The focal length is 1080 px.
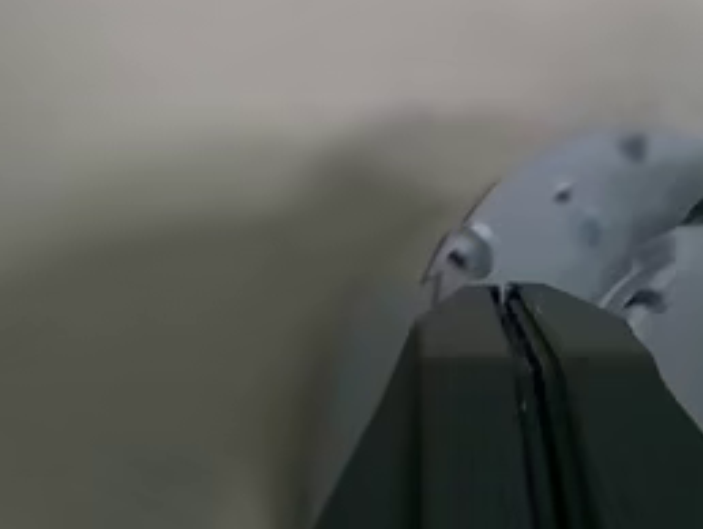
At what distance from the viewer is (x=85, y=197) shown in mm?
134

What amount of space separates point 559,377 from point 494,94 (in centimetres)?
11.3

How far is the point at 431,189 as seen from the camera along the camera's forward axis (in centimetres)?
16.6

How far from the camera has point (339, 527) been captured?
6.7 centimetres

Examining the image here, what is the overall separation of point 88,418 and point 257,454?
22 millimetres

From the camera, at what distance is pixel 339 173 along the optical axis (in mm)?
157

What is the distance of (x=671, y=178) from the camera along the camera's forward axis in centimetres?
14.4

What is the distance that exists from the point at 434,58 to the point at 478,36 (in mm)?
13

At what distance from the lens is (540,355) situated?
77 mm

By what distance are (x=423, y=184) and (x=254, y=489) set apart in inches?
2.23

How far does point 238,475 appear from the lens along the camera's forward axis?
132 millimetres

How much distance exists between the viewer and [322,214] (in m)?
0.153

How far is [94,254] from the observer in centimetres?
13.2

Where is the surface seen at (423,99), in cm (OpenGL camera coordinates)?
(1.2, 2.6, -17.1)

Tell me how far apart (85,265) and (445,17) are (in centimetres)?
8.1

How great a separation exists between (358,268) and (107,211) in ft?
0.121

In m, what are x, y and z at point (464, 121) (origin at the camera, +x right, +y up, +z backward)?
(0.019, 0.023, -0.175)

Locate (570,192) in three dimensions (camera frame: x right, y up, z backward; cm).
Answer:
(2.9, 0.9, -13.8)
